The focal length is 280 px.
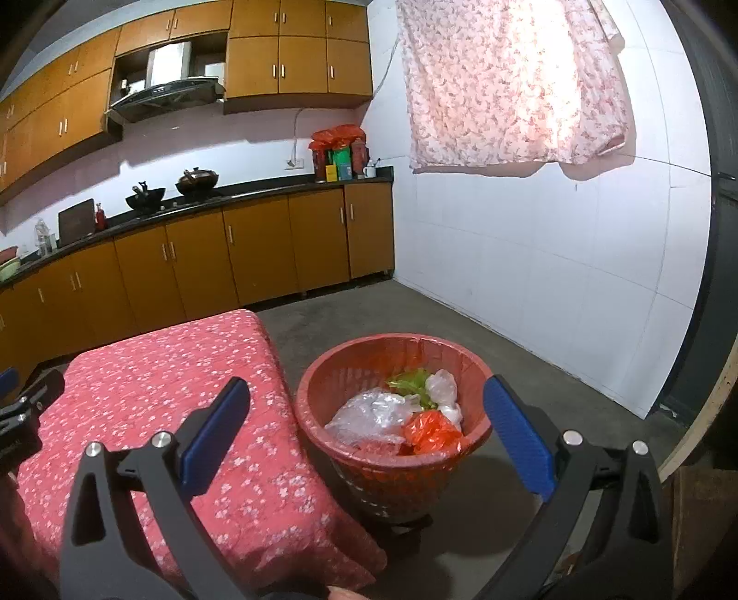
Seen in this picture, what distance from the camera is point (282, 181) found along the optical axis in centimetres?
205.1

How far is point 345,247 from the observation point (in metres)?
1.92

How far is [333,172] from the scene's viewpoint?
6.569ft

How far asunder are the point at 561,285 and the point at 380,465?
43.19 inches

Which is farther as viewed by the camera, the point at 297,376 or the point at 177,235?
the point at 177,235

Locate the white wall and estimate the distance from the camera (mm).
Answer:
(554, 259), 982 mm

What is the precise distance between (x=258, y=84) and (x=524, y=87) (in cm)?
162.3

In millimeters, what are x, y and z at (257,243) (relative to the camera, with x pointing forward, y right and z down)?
(1632, -681, -360)

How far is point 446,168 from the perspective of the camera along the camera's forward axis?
1394 millimetres

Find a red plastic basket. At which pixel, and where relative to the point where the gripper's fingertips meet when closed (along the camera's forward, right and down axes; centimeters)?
[323, 405], offset (27.5, -6.8, 12.0)

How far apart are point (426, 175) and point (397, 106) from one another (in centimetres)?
57.9

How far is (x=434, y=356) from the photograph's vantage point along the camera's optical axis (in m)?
0.48

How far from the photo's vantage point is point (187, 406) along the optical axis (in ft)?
1.08

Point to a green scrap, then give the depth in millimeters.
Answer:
(408, 381), 475 millimeters

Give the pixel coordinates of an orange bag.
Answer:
(429, 432)

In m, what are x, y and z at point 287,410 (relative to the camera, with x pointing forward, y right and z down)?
(0.347, -0.106, 0.144)

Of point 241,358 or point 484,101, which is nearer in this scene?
point 241,358

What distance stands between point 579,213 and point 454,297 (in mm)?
918

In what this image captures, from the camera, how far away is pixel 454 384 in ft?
1.40

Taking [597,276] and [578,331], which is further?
[578,331]

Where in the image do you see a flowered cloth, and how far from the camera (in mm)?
(512, 83), 816 mm

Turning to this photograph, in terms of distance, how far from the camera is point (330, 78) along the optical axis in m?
1.58
